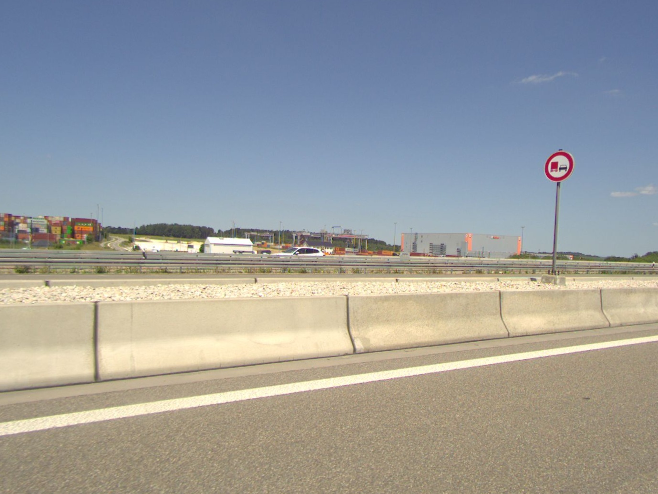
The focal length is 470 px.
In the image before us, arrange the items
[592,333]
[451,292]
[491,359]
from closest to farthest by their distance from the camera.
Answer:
[491,359] < [451,292] < [592,333]

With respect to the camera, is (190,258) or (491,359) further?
(190,258)

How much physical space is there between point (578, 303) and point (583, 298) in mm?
241

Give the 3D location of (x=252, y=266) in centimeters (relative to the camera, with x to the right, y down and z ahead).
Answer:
(-461, 110, 2805)

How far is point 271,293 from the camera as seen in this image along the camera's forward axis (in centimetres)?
708

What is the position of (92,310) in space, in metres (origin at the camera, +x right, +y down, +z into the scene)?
(-2.69, 0.70, 5.21)

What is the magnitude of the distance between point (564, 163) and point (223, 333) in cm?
977

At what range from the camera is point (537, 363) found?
6446mm

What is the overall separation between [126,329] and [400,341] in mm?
4099

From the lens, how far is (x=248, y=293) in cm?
716

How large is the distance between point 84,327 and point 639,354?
25.5ft

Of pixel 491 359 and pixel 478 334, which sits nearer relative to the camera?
pixel 491 359

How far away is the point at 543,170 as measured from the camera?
12283mm

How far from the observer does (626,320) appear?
11296mm

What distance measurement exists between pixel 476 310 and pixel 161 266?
19.1m

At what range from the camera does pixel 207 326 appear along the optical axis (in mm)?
5891

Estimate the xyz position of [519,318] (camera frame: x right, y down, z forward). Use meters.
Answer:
(3.67, 1.34, 9.25)

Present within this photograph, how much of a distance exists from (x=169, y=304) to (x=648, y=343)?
8.01 m

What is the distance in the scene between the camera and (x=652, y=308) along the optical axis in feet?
39.7

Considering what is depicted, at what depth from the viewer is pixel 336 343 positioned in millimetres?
6842

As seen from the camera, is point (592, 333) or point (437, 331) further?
point (592, 333)

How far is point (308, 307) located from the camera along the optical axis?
6786 mm

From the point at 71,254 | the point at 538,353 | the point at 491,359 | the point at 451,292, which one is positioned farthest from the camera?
the point at 71,254
